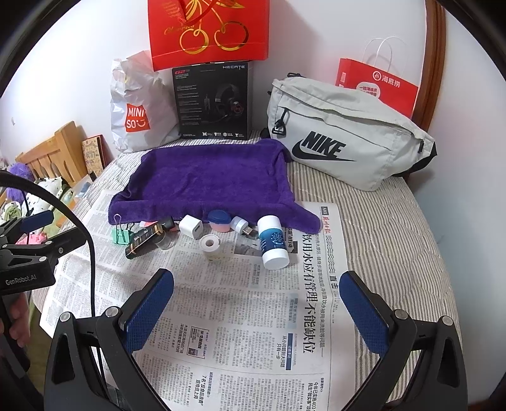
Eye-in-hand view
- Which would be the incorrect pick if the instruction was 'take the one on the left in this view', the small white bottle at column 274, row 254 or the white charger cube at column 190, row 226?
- the small white bottle
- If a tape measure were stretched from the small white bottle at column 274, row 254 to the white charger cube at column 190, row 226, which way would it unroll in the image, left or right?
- left
